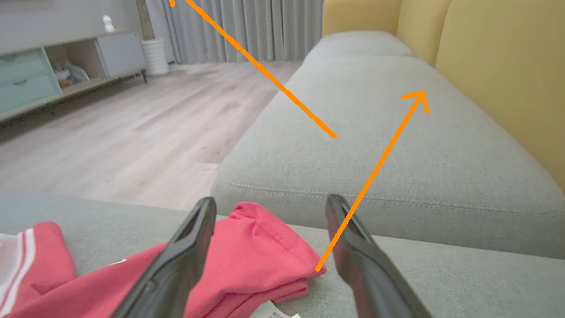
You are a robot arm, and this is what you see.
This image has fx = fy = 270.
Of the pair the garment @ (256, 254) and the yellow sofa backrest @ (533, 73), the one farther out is the yellow sofa backrest.
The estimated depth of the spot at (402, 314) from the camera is 2.3 inches.
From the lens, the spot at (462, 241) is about 14.6 inches away.
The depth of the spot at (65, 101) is 91.2 inches.
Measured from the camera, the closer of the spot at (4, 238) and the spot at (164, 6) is the spot at (4, 238).
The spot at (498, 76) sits 27.5 inches from the camera.
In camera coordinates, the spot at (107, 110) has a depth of 78.8 inches.
